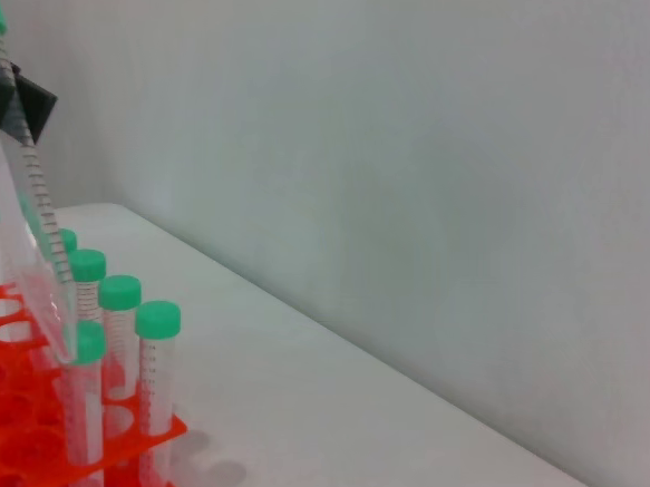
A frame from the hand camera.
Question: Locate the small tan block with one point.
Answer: Small tan block not found.

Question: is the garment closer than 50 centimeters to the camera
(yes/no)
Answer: Not in the image.

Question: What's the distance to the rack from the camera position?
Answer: Roughly 31.5 centimeters.

